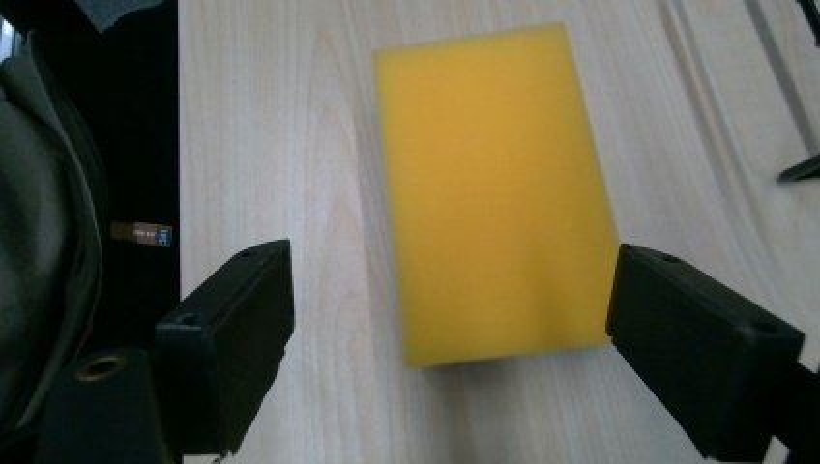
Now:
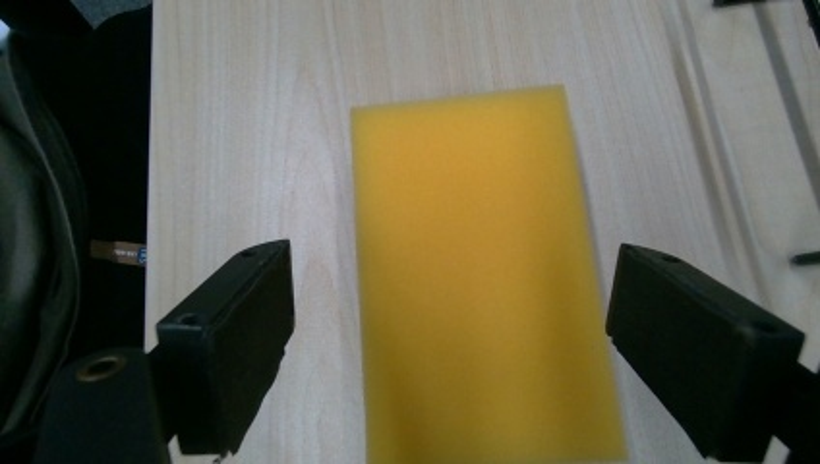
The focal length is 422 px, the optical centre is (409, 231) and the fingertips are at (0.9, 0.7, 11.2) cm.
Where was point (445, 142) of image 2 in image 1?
[460, 77]
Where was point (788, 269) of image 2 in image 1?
[775, 188]
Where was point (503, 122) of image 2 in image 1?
[512, 61]
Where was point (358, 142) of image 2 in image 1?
[379, 83]
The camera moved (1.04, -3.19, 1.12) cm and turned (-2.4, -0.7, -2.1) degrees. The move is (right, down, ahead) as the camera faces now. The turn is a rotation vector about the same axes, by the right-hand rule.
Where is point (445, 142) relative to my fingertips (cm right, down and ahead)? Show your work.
In image 1: (460, 77)
Lens distortion: small
With the camera's turn undone = (460, 77) rotated by (2.4, 0.7, 2.1) degrees = (472, 58)
Parallax in y = 58 - 142 = -84 px
Pixels from centre = 58 - 231 = -173 px
Depth = (focal length * move down - pixels from centre * move ahead) / parallax = (422 * (-3.19) - (-173) * 1.12) / (-84) = (-1346.18 - (-193.76)) / (-84) = -1152.42 / (-84) = 13.7 cm
Right of the camera = (x - centre x) * depth / focal length = (445 - 409) * 13.7 / 422 = 1.2 cm
Down from the camera = (y - centre y) * depth / focal length = (142 - 231) * 13.7 / 422 = -2.9 cm
Offset = (right, down, depth) - fingertips = (1.2, -2.9, 13.7) - (0.9, 0.7, 11.2) = (0.3, -3.6, 2.5) cm
Between the fingers? no
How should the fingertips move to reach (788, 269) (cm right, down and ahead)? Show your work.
In image 1: (775, 188)
Lens distortion: small
With the camera's turn undone = (775, 188) rotated by (2.4, 0.7, 2.1) degrees = (788, 183)
Parallax in y = 183 - 269 = -86 px
Pixels from centre = 183 - 231 = -48 px
Depth = (focal length * move down - pixels from centre * move ahead) / parallax = (422 * (-3.19) - (-48) * 1.12) / (-86) = (-1346.18 - (-53.76)) / (-86) = -1292.42 / (-86) = 15.0 cm
Right of the camera = (x - centre x) * depth / focal length = (788 - 409) * 15.0 / 422 = 13.5 cm
Down from the camera = (y - centre y) * depth / focal length = (269 - 231) * 15.0 / 422 = 1.4 cm
Offset = (right, down, depth) - fingertips = (13.5, 1.4, 15.0) - (0.9, 0.7, 11.2) = (12.6, 0.7, 3.8) cm
Between the fingers? no
